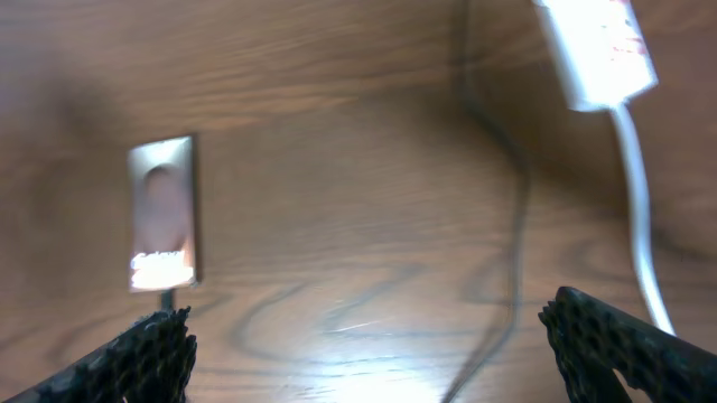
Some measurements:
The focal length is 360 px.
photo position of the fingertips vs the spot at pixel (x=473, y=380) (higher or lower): Higher
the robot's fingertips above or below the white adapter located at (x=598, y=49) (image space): Below
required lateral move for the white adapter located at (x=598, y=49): Right
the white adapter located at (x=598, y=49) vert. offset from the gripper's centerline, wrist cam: 0.059 m up
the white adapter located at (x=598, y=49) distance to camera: 0.330 m
